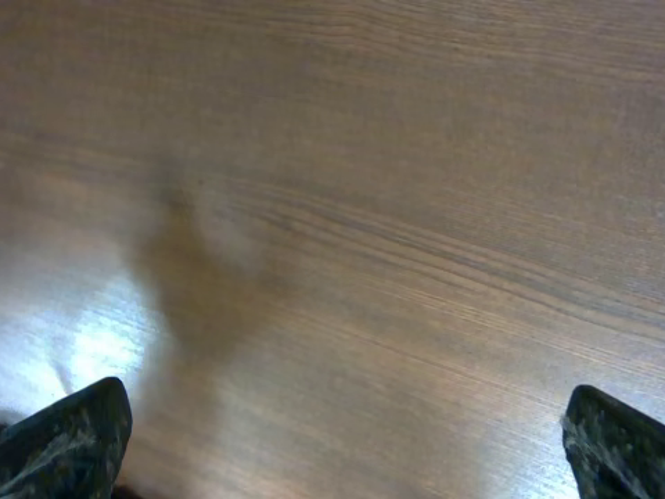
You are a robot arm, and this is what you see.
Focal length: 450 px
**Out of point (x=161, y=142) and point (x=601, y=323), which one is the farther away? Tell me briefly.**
Point (x=161, y=142).

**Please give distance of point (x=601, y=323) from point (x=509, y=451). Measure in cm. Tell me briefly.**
It's about 12.5 cm.

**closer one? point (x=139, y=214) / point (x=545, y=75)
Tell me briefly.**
The nearer one is point (x=545, y=75).

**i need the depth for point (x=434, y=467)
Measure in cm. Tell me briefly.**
I'd estimate 37.5 cm.

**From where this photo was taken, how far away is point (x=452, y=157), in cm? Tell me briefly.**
It's about 35.4 cm away.

